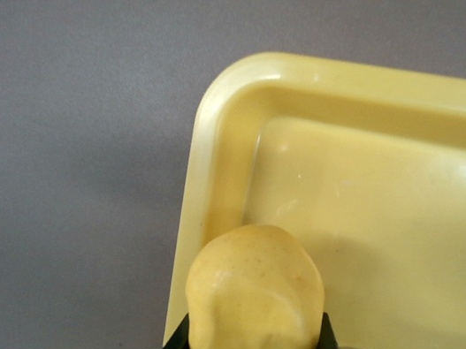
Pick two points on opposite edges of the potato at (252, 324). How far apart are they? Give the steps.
True size ≈ 5.0 cm
Opposite edges: (190, 324), (320, 324)
Size in pixels = 320 − 190 = 130 px
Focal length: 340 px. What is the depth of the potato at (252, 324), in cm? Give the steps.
Distance from the camera = focal length × true size / size in pixels = 340 × 5.0 / 130 = 13.1 cm
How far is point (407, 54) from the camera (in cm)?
16.7
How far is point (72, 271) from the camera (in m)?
0.240
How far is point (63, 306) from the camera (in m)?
0.246
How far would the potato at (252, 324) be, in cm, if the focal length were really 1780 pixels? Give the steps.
Distance from the camera = focal length × true size / size in pixels = 1780 × 5.0 / 130 = 68.5 cm
